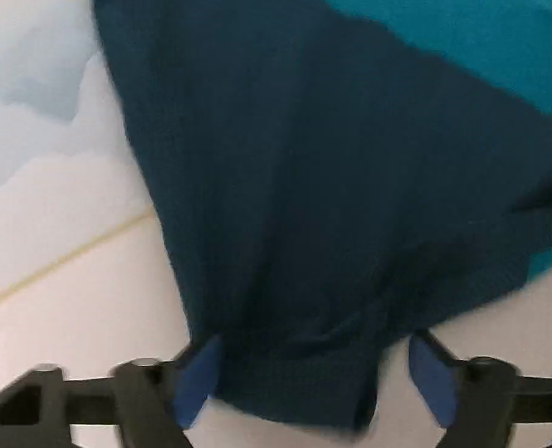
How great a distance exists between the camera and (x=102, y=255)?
0.18m

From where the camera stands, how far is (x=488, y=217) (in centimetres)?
19.8

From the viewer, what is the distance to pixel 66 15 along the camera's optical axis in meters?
0.22

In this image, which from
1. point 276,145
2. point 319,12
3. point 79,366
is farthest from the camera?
point 319,12

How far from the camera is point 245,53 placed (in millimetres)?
211

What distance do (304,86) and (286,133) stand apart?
0.096 feet

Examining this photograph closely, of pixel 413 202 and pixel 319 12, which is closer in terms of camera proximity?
pixel 413 202

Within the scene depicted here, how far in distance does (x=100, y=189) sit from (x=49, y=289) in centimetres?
4.9

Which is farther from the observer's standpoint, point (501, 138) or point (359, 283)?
point (501, 138)

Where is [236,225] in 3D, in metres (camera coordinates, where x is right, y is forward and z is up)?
(-0.016, 0.179, 0.000)

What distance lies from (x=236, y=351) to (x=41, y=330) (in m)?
0.08

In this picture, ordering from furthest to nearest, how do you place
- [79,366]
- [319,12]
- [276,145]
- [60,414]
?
[319,12], [276,145], [79,366], [60,414]

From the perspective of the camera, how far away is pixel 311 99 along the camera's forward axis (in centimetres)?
20.8

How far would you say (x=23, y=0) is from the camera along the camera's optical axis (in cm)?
22.1

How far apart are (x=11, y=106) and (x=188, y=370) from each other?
171 mm

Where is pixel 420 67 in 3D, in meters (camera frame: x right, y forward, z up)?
(0.078, 0.231, 0.086)

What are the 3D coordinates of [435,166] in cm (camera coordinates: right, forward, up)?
(7.5, 20.7, 2.8)

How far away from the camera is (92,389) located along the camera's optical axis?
0.09 m

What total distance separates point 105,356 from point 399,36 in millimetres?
222

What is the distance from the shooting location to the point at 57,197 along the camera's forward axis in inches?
7.31

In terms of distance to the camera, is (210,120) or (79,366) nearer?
(79,366)

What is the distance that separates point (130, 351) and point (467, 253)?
150 millimetres

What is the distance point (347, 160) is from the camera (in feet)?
0.66
